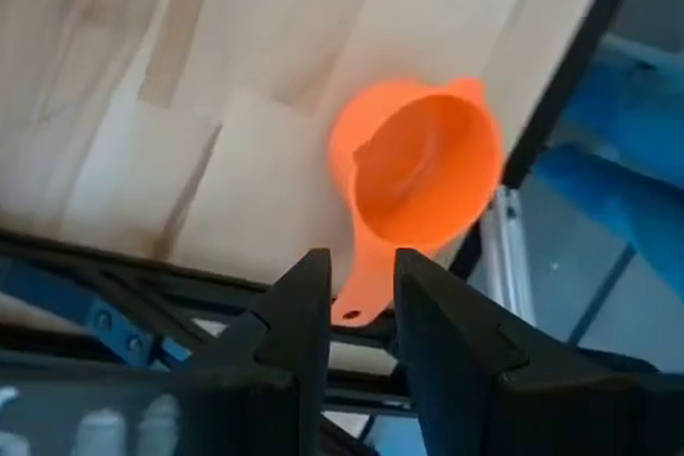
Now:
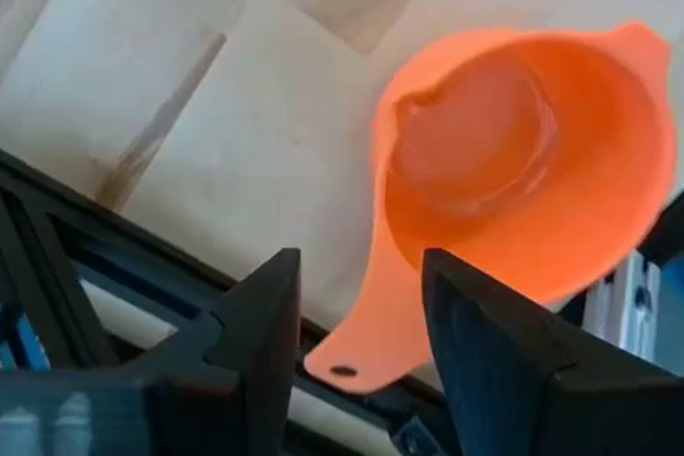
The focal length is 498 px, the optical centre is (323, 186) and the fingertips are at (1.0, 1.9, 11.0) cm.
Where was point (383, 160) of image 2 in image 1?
[354, 186]
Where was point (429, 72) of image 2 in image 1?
[365, 130]
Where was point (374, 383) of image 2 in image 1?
[369, 318]
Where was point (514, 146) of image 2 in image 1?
[414, 150]
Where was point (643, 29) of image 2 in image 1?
[471, 80]
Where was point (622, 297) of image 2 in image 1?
[499, 217]
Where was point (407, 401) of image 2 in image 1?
[391, 324]
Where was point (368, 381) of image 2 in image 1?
[366, 318]
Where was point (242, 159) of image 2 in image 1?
[247, 202]
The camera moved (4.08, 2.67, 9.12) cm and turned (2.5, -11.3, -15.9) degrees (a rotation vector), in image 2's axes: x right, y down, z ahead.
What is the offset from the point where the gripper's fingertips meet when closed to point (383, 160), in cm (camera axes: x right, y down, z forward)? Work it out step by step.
In image 1: (354, 186)
Lens distortion: small
Corrected for the turn = (354, 186) rotated by (-2.5, 11.3, 15.9) degrees = (450, 231)
Disparity in y = 231 - 160 = 71 px
Pixels from centre = 231 - 186 = 45 px
Depth = (focal length * move down - pixels from centre * move ahead) / disparity = (498 * 2.67 - 45 * 9.12) / 71 = (1329.66 - 410.4) / 71 = 919.26 / 71 = 12.9 cm
Right of the camera = (x - centre x) * depth / focal length = (383 - 323) * 12.9 / 498 = 1.6 cm
Down from the camera = (y - centre y) * depth / focal length = (160 - 186) * 12.9 / 498 = -0.7 cm
From the fingertips = (right, down, depth) - fingertips = (1.6, -0.7, 12.9) - (1.0, 1.9, 11.0) = (0.6, -2.6, 1.9) cm
Between the fingers? no
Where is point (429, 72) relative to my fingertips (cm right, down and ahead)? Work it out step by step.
In image 1: (365, 130)
Lens distortion: small
Corrected for the turn = (365, 130) rotated by (-2.5, 11.3, 15.9) degrees = (477, 178)
Disparity in y = 178 - 72 = 106 px
Pixels from centre = 178 - 186 = -8 px
Depth = (focal length * move down - pixels from centre * move ahead) / disparity = (498 * 2.67 - (-8) * 9.12) / 106 = (1329.66 - (-72.96)) / 106 = 1402.62 / 106 = 13.2 cm
Right of the camera = (x - centre x) * depth / focal length = (429 - 323) * 13.2 / 498 = 2.8 cm
Down from the camera = (y - centre y) * depth / focal length = (72 - 186) * 13.2 / 498 = -3.0 cm
From the fingertips = (right, down, depth) - fingertips = (2.8, -3.0, 13.2) - (1.0, 1.9, 11.0) = (1.8, -4.9, 2.2) cm
Between the fingers? no
